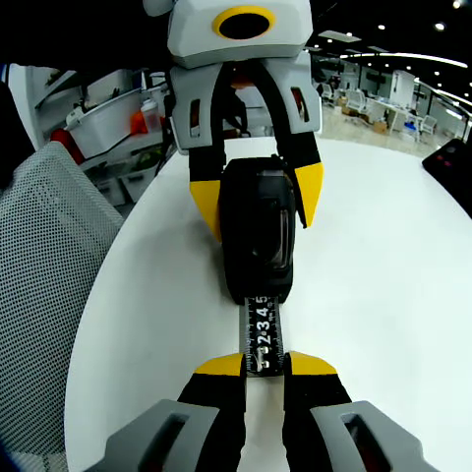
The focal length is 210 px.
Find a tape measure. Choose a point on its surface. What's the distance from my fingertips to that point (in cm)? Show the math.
Where the fingertips would meet: pixel (271, 344), depth ≈ 12.5 cm
Tape measure: pixel (265, 343), depth ≈ 11.8 cm
Ahead = object depth - fingertip depth = 11.8 - 12.5 = -0.7 cm
Right of the fingertips ≈ -0.4 cm
Down from the fingertips ≈ -0.4 cm
Straight-line distance = √(ahead² + right² + down²) = √((-0.7)² + (-0.4)² + (-0.4)²) = 0.9 cm
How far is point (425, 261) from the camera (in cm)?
17.1
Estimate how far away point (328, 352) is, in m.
0.124
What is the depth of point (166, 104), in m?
0.803
